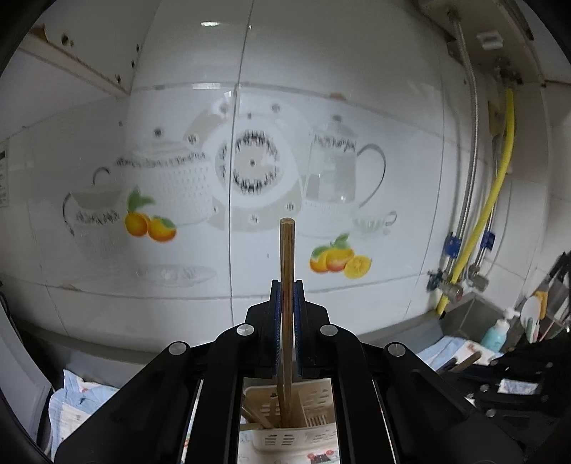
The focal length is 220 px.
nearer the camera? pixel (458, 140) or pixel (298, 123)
Pixel (298, 123)

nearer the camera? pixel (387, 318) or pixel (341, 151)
Pixel (341, 151)

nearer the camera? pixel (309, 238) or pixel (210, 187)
Pixel (210, 187)

